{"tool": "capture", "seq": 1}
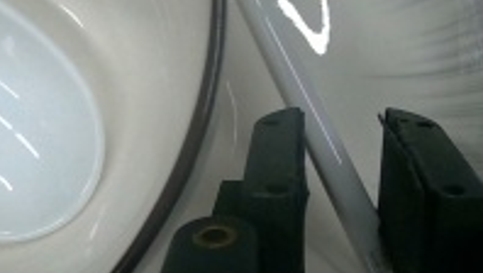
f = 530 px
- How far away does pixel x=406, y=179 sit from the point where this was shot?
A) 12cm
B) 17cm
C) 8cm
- C
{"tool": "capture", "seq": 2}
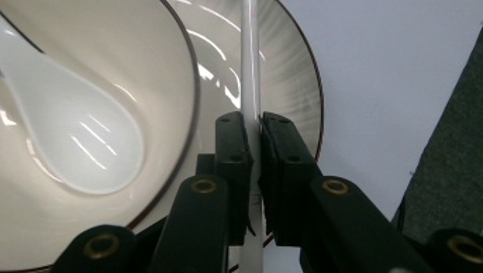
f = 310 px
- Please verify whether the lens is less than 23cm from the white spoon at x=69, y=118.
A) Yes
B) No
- A
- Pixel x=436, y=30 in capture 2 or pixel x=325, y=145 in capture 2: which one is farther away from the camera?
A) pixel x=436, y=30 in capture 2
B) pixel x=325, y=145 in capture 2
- A
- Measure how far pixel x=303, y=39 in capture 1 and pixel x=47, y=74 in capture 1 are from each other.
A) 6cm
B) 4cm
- A
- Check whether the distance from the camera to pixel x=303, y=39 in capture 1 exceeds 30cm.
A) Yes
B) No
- B
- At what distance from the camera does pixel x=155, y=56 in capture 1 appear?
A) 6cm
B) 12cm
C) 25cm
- B
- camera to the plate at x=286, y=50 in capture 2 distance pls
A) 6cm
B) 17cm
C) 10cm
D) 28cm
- B
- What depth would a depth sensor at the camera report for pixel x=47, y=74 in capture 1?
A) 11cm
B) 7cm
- A
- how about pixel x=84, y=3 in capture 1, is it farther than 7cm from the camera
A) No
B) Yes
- B
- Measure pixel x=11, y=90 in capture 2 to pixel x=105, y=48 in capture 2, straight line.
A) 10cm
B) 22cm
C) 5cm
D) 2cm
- C
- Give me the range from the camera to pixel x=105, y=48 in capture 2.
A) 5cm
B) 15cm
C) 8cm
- B
